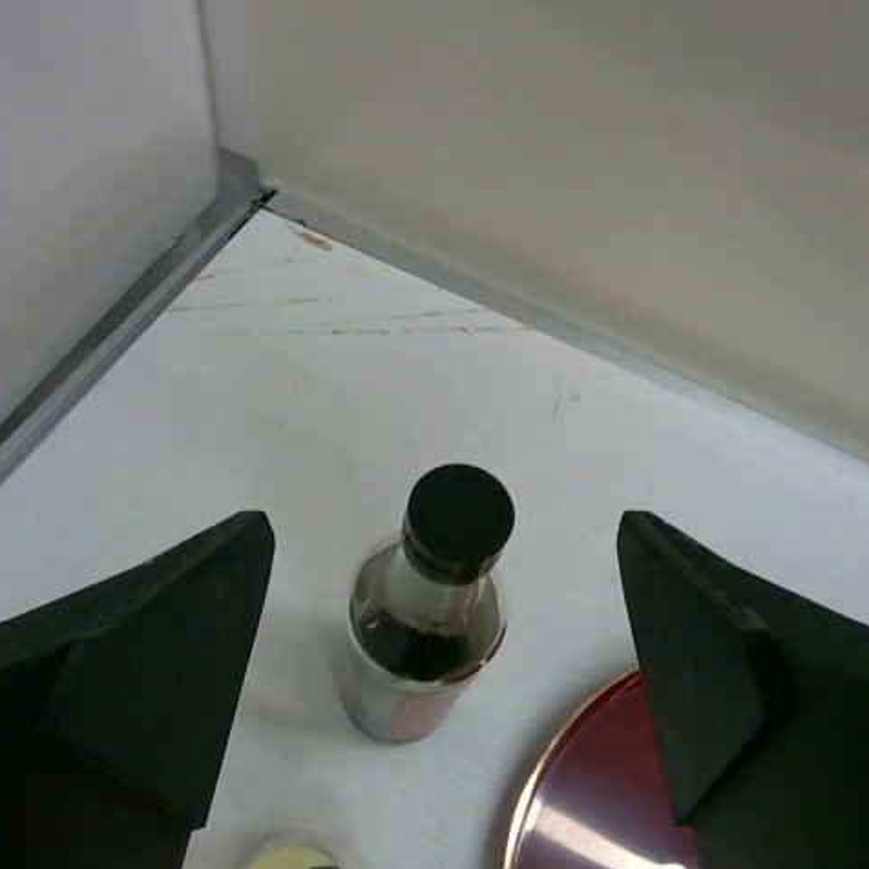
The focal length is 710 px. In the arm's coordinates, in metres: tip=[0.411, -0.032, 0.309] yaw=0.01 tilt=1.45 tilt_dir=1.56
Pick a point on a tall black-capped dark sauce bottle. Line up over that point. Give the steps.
Tall black-capped dark sauce bottle: at (428, 612)
Where the gripper would land: (349, 760)
Gap right in the image ~ 0.012 m
Gap up in the image ~ 0.015 m
Image right, in the arm's axes = (cos(yaw), sin(yaw)) = (cos(0.01), sin(0.01)) = (1.000, 0.010)
Image up, in the arm's axes = (-sin(yaw), cos(yaw)) = (-0.010, 1.000)
Move = gap right * image right + gap up * image up = 0.012 * (1.000, 0.010) + 0.015 * (-0.010, 1.000) = (0.012, 0.015) m
New position = tip + move = (0.411, -0.032) + (0.012, 0.015) = (0.423, -0.017) m
Length of the move = sqrt(0.012**2 + 0.015**2) = 0.019 m
Already lined up (within 0.02 m)? 0.019 < 0.02, so yes
